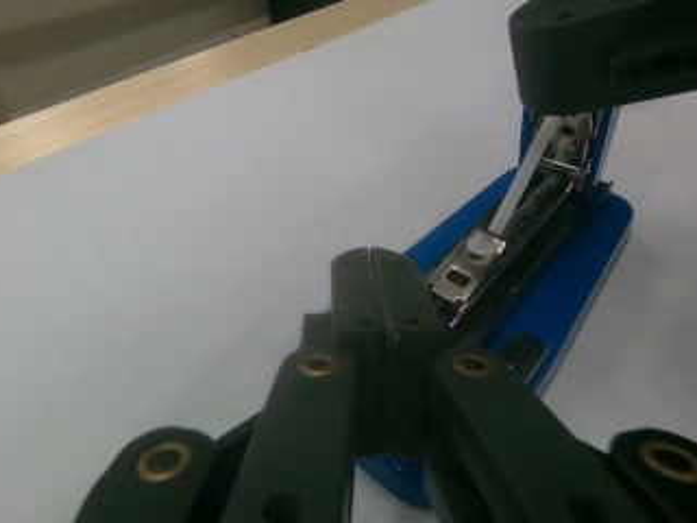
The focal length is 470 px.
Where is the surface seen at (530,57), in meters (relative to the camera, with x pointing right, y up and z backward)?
(0.040, 0.045, -0.106)

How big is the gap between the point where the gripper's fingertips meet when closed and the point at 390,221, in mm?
77

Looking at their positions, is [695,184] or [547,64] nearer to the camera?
[547,64]

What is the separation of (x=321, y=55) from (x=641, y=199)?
198 millimetres

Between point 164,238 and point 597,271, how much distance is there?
0.15 meters

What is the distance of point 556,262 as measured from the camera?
152mm

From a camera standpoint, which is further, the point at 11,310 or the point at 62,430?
the point at 11,310

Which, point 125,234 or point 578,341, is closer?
point 578,341

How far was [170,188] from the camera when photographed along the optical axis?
0.20 meters

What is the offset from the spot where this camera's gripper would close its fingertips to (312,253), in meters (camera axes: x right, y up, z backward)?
(-0.017, 0.010, -0.059)

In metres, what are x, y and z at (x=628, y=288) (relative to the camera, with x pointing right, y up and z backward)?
(0.093, -0.009, -0.162)

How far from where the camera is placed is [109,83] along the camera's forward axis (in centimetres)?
125.5

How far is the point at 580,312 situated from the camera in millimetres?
144

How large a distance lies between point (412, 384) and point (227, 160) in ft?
0.55

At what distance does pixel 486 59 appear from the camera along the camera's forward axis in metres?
0.29

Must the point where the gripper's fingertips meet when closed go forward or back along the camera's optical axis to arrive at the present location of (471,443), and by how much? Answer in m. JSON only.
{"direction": "back", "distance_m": 0.057}

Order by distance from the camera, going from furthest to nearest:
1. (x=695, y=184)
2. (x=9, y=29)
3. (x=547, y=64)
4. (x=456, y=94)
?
(x=9, y=29) → (x=456, y=94) → (x=695, y=184) → (x=547, y=64)

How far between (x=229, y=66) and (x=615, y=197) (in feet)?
0.90

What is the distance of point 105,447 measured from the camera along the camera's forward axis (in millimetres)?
121

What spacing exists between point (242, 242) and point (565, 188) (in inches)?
4.39

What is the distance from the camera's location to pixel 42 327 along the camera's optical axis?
0.15 m

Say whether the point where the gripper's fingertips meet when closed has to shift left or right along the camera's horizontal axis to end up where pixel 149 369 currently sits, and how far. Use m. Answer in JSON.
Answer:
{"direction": "left", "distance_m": 0.063}

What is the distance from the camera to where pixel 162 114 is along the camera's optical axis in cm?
24.5

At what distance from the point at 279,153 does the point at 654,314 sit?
0.16 metres

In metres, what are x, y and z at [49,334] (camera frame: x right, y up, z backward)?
(-0.096, -0.023, -0.146)

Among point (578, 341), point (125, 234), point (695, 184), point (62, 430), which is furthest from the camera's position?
point (695, 184)

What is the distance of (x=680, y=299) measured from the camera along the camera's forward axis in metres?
0.16
